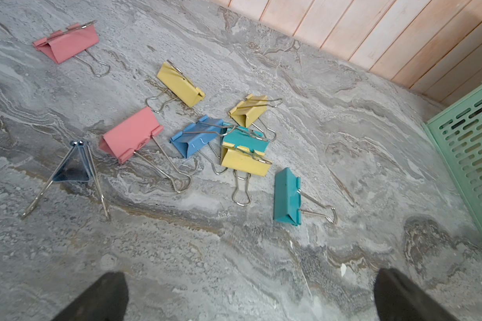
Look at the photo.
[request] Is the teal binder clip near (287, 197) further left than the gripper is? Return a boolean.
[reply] false
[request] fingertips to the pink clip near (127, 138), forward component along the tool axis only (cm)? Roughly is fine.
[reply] 13
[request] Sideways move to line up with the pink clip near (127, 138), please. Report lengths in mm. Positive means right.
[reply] -104
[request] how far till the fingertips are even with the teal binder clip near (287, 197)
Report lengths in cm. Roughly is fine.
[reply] 14
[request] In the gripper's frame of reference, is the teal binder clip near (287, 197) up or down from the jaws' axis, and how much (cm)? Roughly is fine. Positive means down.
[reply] 8
